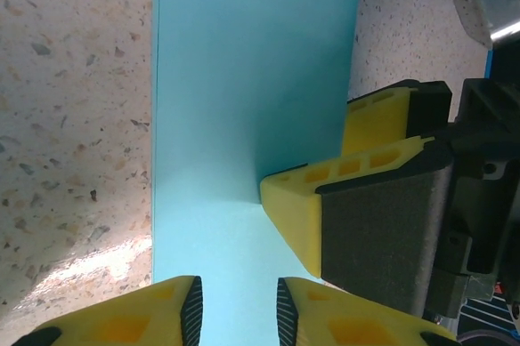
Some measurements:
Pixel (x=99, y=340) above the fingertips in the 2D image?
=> No.
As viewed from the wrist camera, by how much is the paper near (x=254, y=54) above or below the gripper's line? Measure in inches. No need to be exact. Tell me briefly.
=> Around 2 inches up, I think.
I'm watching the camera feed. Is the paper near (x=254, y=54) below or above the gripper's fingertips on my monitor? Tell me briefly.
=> In the photo, the paper near (x=254, y=54) is above the gripper's fingertips.
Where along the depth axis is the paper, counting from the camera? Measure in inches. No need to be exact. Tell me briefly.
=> 6 inches or so.
